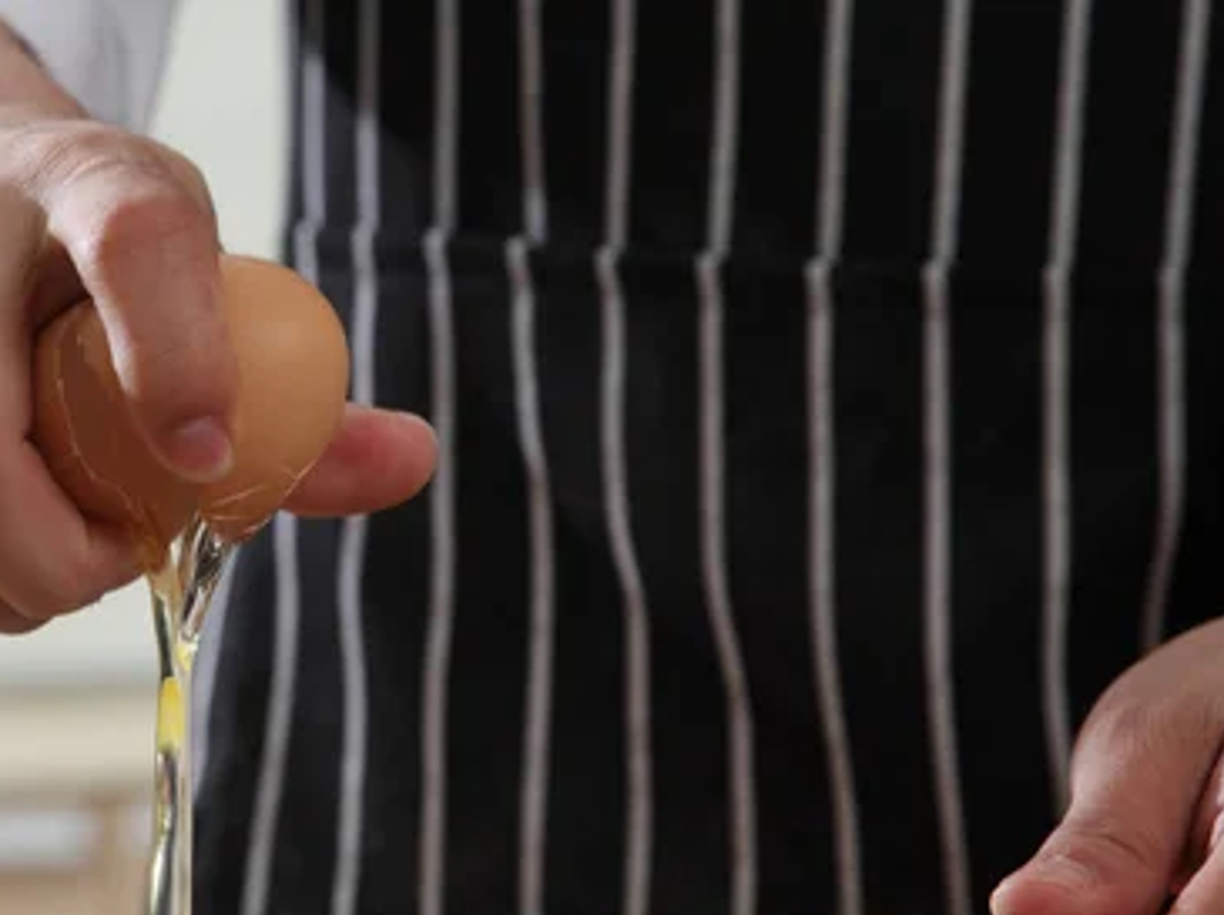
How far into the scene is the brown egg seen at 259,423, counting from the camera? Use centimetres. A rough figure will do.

71 centimetres.

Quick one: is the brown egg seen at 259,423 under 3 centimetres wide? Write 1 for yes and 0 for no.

0

